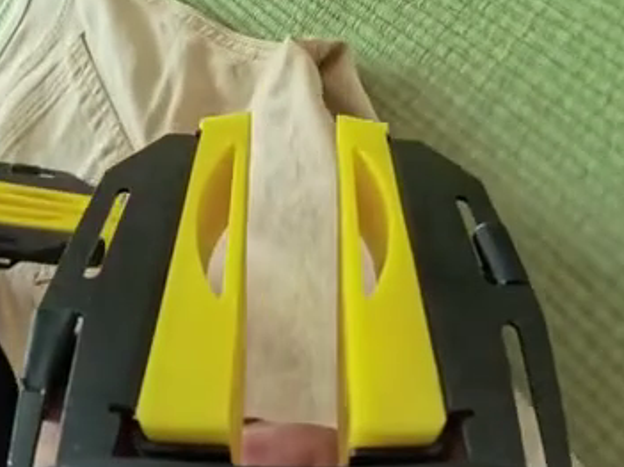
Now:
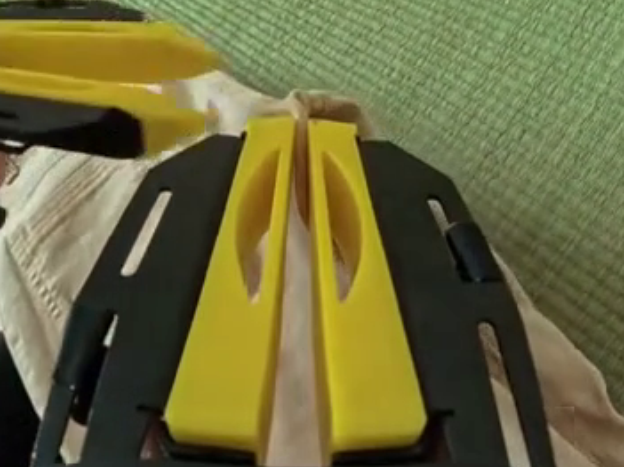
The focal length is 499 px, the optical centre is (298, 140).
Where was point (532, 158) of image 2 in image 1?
[455, 79]
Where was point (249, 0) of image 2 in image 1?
out of view
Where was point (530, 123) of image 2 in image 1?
[457, 41]
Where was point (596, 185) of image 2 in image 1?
[519, 114]
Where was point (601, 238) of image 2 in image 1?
[519, 171]
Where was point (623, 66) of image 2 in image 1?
out of view
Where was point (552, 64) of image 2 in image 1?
out of view
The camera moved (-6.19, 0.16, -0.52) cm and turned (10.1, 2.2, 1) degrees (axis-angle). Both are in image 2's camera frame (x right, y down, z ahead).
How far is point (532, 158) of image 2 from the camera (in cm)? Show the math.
Same point in image 1: (455, 79)
Lens distortion: too large to triangulate
Depth ≈ 27.4 cm
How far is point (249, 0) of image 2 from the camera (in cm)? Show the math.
Same point in image 1: out of view, so can't triangulate
Depth ≈ 45.1 cm
